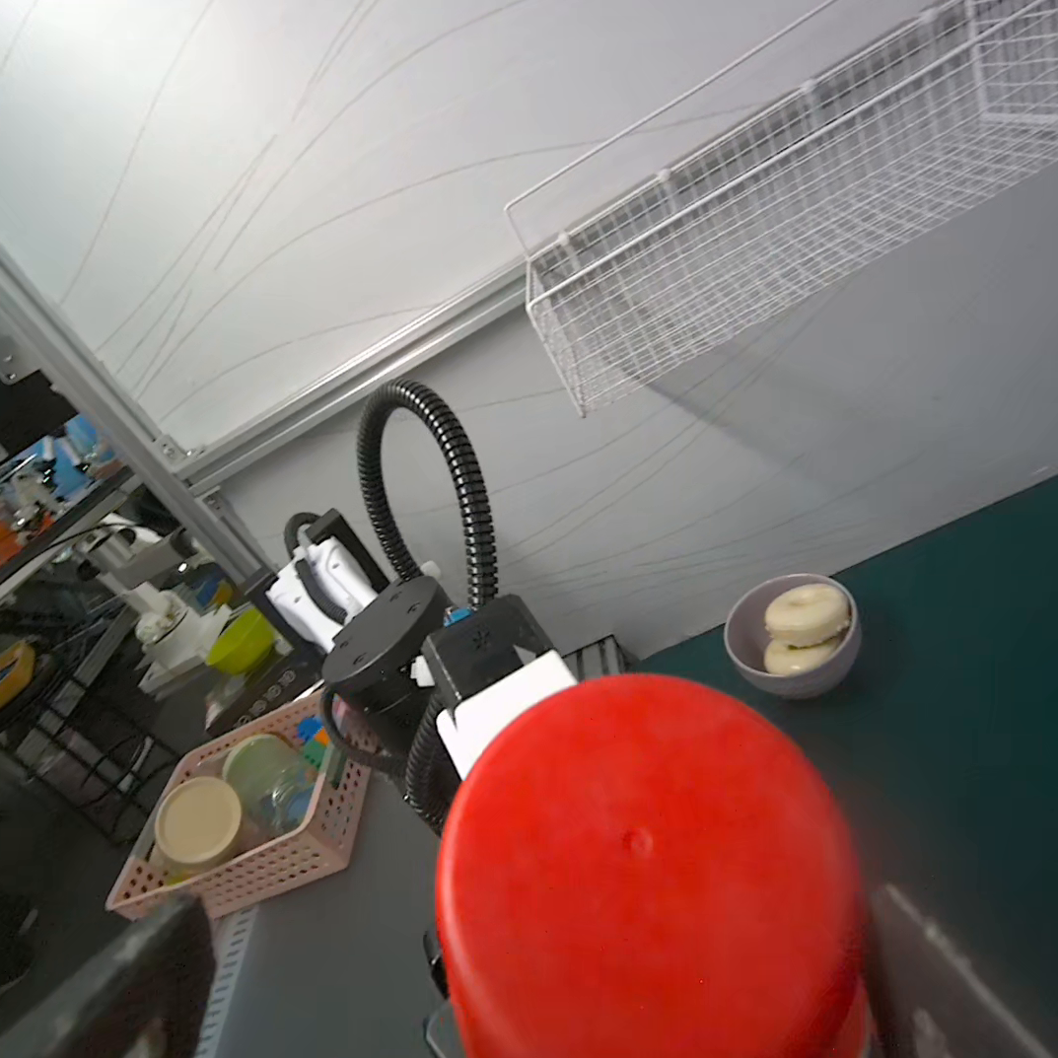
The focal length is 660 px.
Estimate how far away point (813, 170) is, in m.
0.549
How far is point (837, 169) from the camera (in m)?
0.548
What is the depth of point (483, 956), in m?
0.097
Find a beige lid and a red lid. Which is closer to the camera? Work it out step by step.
Beige lid: pixel (200, 811), depth ≈ 69.9 cm
Red lid: pixel (647, 898), depth ≈ 9.8 cm
Comparison: 9.8 < 69.9
Closer: red lid
